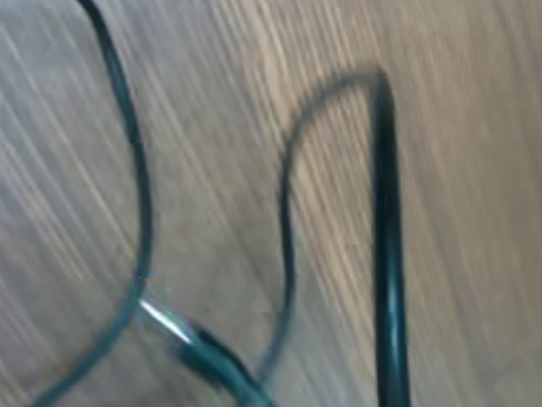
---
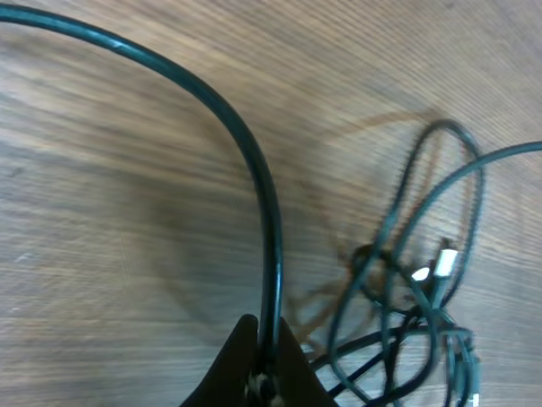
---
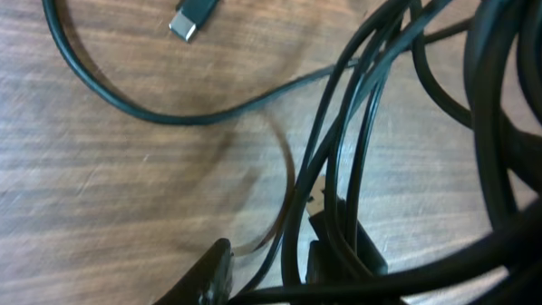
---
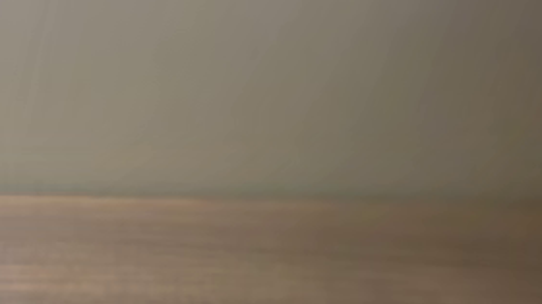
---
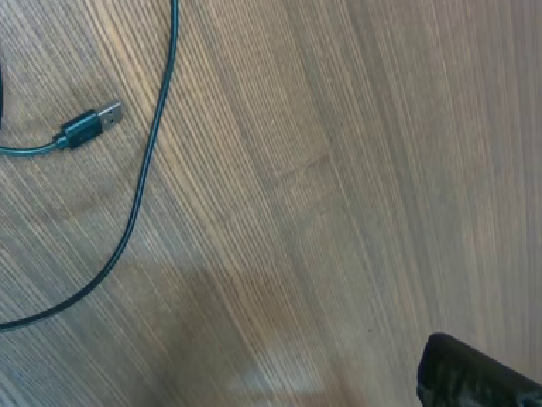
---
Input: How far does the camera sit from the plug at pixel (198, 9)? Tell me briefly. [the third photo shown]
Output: The camera is 10.7 cm from the plug at pixel (198, 9).
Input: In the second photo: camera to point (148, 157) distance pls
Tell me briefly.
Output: 10.5 cm.
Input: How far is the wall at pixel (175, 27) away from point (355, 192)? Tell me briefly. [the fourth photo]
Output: About 24.1 cm.
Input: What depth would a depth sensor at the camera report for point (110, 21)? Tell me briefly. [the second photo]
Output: Close to 9.2 cm.
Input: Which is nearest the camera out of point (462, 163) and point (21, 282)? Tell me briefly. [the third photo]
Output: Pretty sure it's point (21, 282).
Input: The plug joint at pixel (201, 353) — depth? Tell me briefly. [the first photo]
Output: Roughly 24.2 cm from the viewpoint.
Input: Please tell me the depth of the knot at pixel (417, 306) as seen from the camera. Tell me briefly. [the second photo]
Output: Roughly 18.5 cm from the viewpoint.
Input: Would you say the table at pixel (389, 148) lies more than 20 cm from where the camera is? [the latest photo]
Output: yes
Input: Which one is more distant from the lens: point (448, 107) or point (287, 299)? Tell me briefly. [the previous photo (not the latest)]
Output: It would be point (448, 107).
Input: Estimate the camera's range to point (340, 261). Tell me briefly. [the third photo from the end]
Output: Around 8.2 cm.
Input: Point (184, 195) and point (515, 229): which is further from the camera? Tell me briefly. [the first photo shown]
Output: Point (515, 229) is further.
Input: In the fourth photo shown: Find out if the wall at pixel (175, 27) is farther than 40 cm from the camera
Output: yes
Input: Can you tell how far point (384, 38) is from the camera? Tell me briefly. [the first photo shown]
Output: Point (384, 38) sits about 24.1 cm away.
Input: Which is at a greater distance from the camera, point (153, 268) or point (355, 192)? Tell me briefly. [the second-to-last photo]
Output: Looks like point (355, 192).
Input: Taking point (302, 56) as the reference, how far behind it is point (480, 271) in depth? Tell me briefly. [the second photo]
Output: Depth difference is 9.4 cm.
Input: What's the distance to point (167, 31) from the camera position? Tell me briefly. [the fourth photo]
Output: Depth: 57.2 cm.
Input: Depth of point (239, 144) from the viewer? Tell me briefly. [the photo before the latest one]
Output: Somewhere near 61.7 cm.
